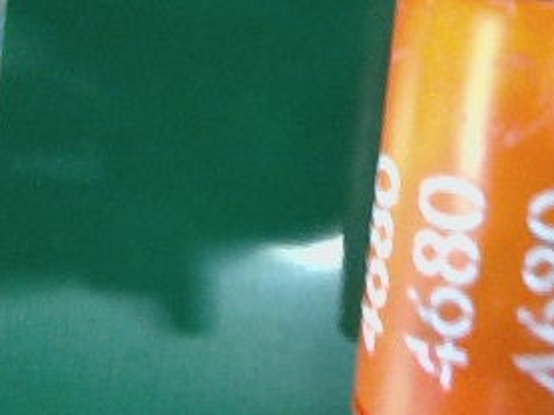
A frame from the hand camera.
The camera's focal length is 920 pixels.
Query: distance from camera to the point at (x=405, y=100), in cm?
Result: 15.3 centimeters
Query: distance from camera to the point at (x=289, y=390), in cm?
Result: 19.7 centimeters
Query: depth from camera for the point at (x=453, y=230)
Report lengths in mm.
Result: 146 millimeters
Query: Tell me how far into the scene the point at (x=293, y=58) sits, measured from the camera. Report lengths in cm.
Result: 17.7 centimeters
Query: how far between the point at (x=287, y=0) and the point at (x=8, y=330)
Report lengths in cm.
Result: 8.5 centimeters
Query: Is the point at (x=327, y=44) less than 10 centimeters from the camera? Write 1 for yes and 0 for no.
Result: 0
